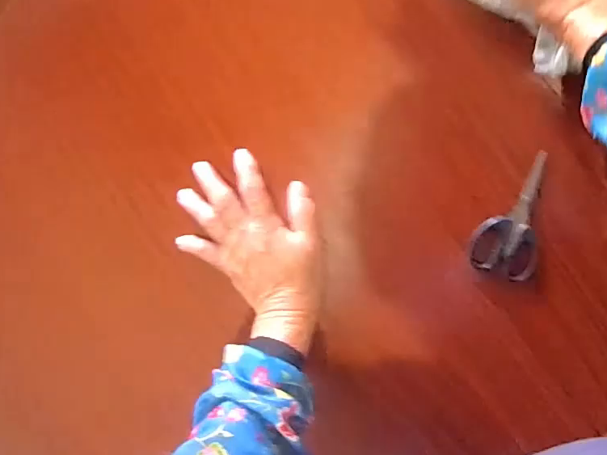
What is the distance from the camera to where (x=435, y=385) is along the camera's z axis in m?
0.46

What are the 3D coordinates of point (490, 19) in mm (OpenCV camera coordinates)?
(157, -178, 380)

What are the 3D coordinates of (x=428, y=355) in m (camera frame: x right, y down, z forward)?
(0.116, 0.124, 0.457)

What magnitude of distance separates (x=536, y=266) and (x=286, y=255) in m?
0.22

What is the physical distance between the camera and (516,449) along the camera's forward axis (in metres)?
0.46

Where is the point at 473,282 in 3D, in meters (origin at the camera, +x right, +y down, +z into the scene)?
(0.151, 0.052, 0.430)

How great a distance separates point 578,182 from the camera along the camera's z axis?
39.0 cm

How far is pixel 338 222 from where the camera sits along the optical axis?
0.45 m

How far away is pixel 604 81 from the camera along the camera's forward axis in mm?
288

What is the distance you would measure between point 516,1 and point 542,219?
7.52 inches

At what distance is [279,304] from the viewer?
434mm

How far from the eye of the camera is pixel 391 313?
45.7 cm

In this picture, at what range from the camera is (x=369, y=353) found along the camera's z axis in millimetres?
474

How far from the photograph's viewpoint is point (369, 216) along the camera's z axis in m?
0.44
